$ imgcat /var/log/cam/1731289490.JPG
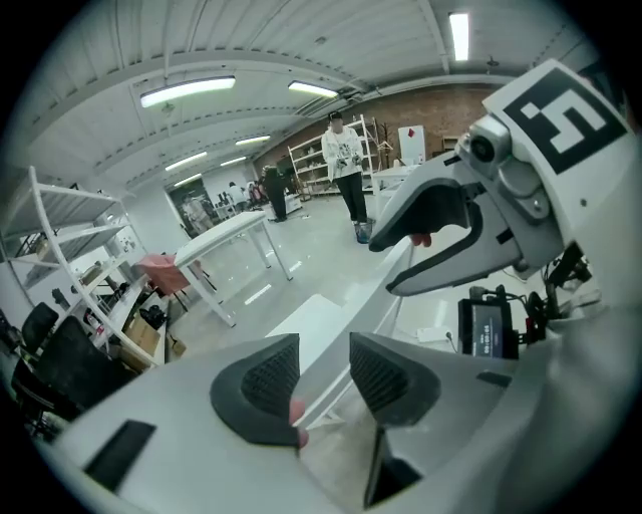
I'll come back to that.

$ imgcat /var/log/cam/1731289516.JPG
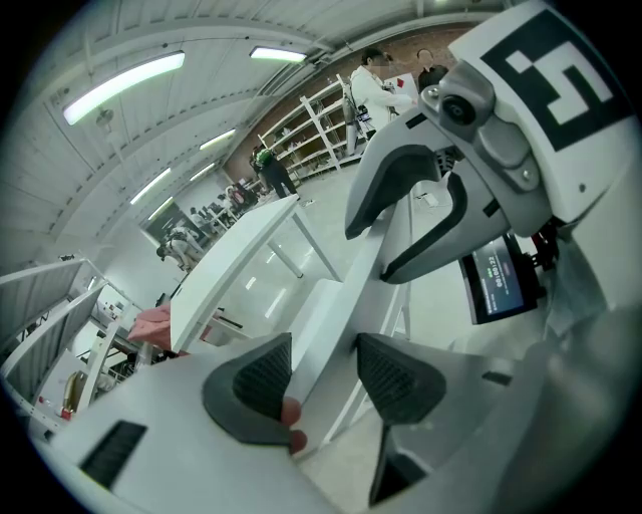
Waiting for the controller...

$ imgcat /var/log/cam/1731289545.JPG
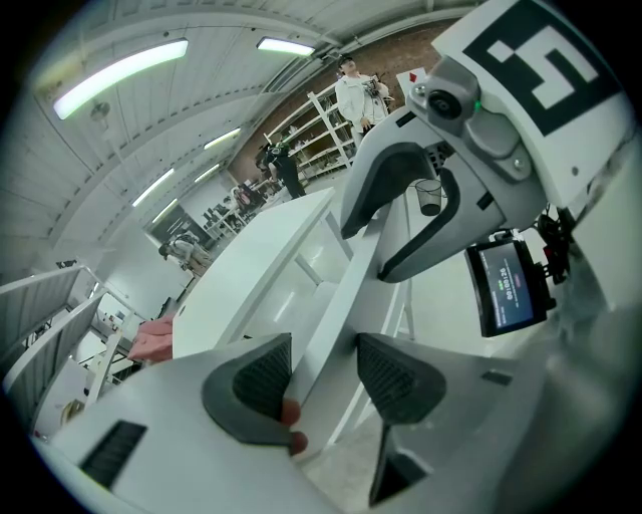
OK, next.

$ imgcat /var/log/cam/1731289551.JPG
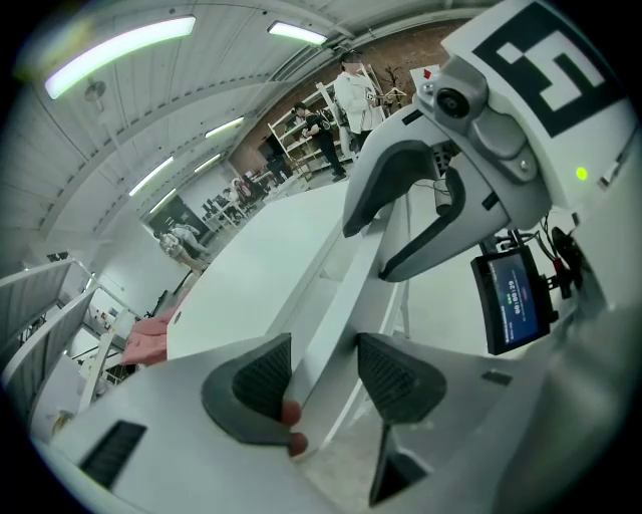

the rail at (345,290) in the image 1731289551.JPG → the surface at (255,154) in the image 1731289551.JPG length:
638.5cm
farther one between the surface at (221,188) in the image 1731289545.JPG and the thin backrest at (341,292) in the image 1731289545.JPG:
the surface at (221,188) in the image 1731289545.JPG
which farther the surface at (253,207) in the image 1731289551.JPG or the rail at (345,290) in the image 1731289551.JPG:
the surface at (253,207) in the image 1731289551.JPG
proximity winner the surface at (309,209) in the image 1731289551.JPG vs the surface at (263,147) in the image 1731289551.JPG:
the surface at (309,209) in the image 1731289551.JPG
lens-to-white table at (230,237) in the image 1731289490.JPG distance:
108.9cm
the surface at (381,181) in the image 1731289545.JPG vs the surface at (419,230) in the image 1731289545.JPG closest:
the surface at (381,181) in the image 1731289545.JPG
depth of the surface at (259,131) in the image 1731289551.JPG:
390.0cm
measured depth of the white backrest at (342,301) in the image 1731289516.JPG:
11.7cm
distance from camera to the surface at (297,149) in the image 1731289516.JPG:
392.5cm
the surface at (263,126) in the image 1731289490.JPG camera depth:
382.1cm
